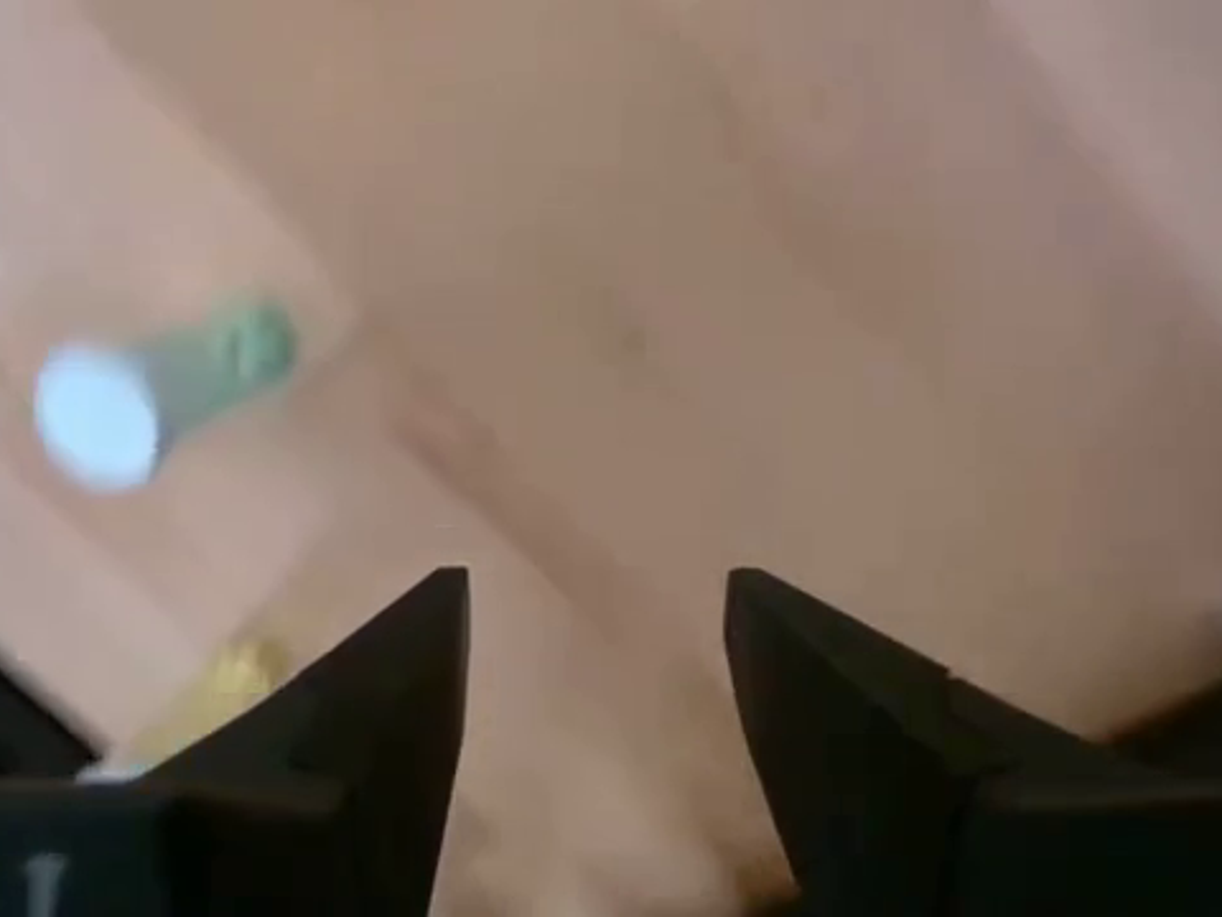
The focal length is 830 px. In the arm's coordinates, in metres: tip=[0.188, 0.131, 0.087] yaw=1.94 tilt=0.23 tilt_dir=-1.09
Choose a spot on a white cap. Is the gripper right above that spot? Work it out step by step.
White cap: pixel (98, 421)
Going straight down, the gripper lands at: (671, 384)
Error right in the image ≈ -0.106 m
Error up in the image ≈ 0.004 m
Image right, in the arm's axes = (cos(yaw), sin(yaw)) = (cos(1.94), sin(1.94)) = (-0.361, 0.933)
Image up, in the arm's axes = (-sin(yaw), cos(yaw)) = (-0.933, -0.361)
Move = error right * image right + error up * image up = -0.106 * (-0.361, 0.933) + 0.004 * (-0.933, -0.361) = (0.035, -0.100) m
New position = tip + move = (0.188, 0.131) + (0.035, -0.100) = (0.223, 0.031) m
Distance to move = sqrt(0.035^2 + (-0.100)^2) = 0.106 m
Lined up (within 0.02 m)? 0.106 >= 0.02, so no
